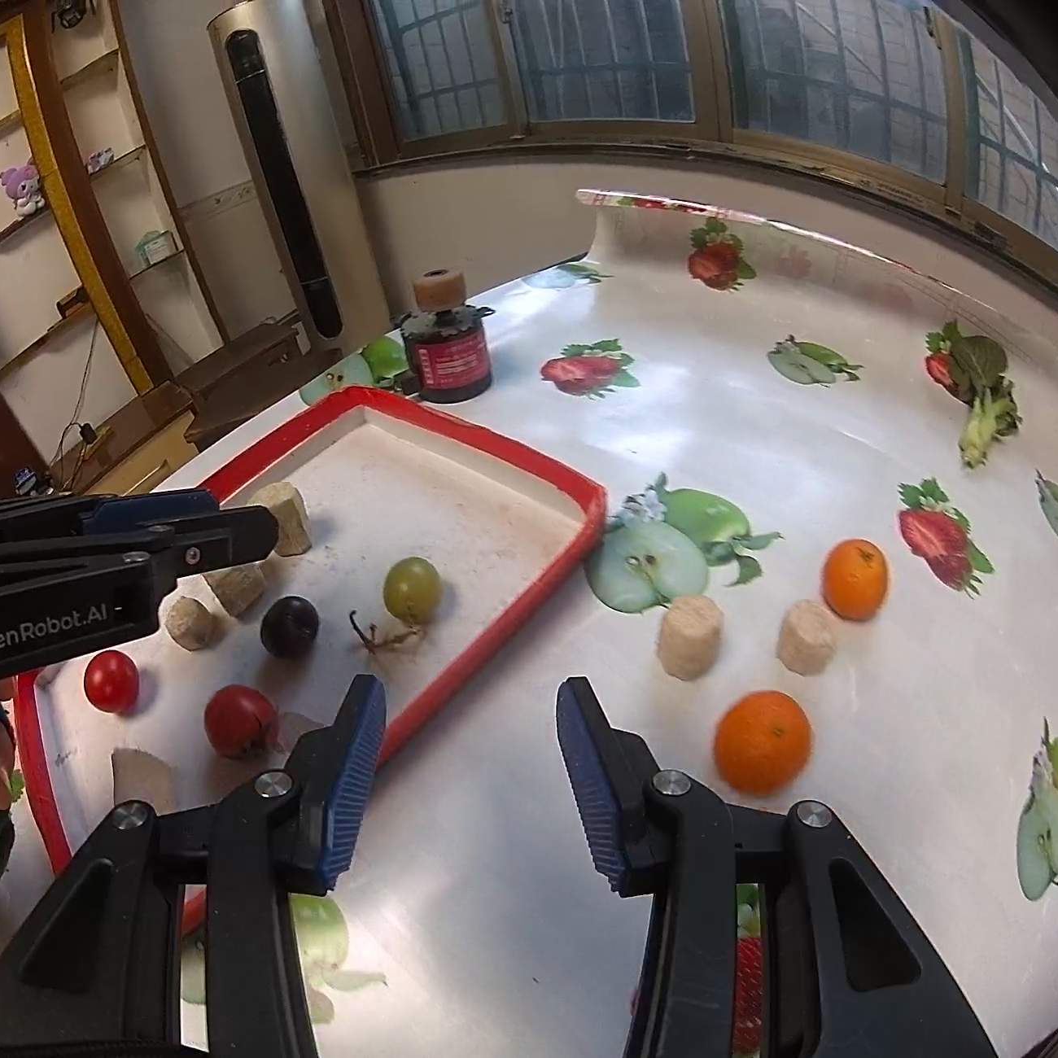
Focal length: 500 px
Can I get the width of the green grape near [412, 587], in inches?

About 1.0 in.

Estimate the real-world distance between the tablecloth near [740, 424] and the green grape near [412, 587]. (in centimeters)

About 23.0 cm.

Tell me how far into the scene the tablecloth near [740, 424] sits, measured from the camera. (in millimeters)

About 276 mm.

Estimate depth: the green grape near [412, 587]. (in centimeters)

About 20.7 cm.

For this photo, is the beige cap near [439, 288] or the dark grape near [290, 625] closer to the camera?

The dark grape.

